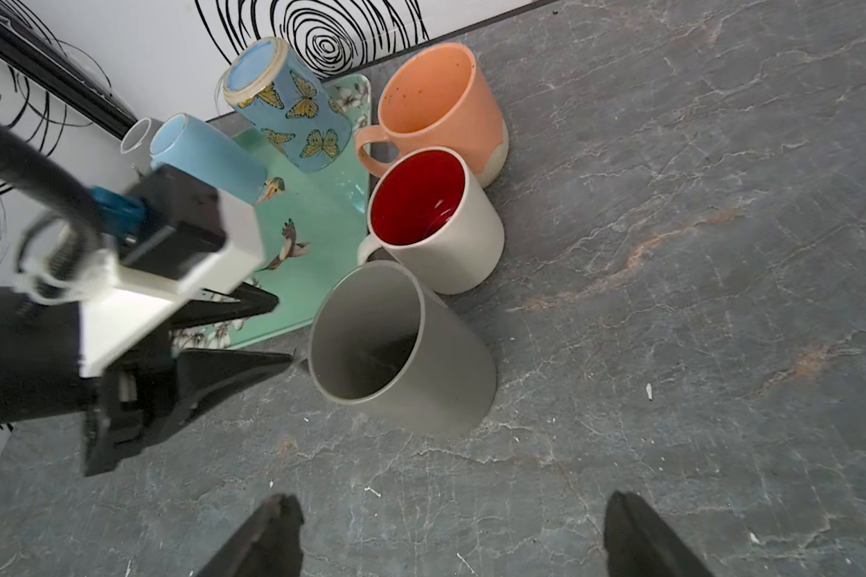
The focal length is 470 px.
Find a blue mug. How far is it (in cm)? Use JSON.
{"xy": [276, 93], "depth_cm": 46.2}
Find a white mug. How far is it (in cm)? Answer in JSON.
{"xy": [433, 183], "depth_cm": 37.8}
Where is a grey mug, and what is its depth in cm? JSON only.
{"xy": [428, 350], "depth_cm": 25.2}
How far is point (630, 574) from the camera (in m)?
0.082
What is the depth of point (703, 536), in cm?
24.6
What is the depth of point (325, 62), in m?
0.666
